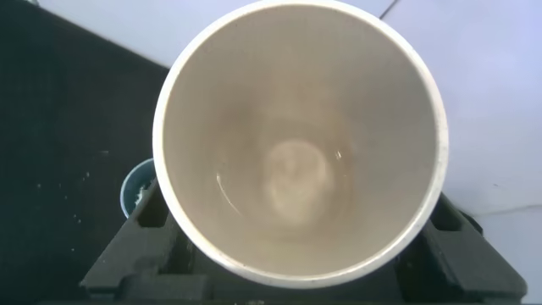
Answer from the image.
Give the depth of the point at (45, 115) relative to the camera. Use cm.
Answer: Looks like 33.3cm.
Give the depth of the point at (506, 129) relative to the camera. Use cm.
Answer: Looks like 33.6cm.
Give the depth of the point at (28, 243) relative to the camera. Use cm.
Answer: Looks like 28.6cm.
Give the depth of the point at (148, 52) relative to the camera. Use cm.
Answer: Looks like 39.5cm.
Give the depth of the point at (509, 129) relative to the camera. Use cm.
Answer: Looks like 33.4cm.
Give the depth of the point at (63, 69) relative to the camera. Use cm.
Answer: Looks like 35.8cm.
